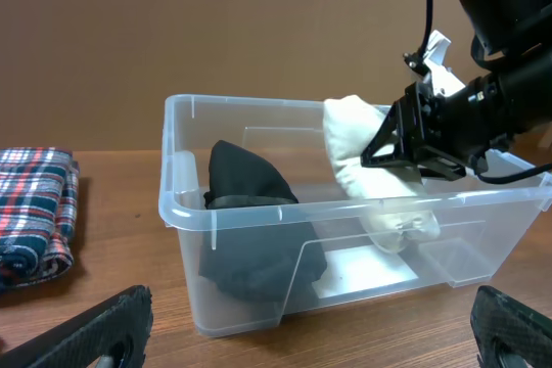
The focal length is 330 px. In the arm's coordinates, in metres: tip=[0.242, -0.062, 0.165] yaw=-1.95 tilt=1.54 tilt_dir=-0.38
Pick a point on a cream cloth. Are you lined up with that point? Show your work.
Cream cloth: pixel (370, 175)
Where the gripper would land if lowered vertically: below the image
Gap right in the image ≈ 0.068 m
Gap up in the image ≈ 0.245 m
Image right, in the arm's axes = (cos(yaw), sin(yaw)) = (cos(-1.95), sin(-1.95)) = (-0.370, -0.929)
Image up, in the arm's axes = (-sin(yaw), cos(yaw)) = (0.929, -0.370)
Move = gap right · image right + gap up · image up = 0.068 · (-0.370, -0.929) + 0.245 · (0.929, -0.370) = (0.202, -0.154) m
New position = tip + move = (0.242, -0.062) + (0.202, -0.154) = (0.444, -0.216) m
Distance to move = √(0.202² + (-0.154)²) = 0.254 m
Lined up (within 0.02 m)? 0.254 ≥ 0.02, so no
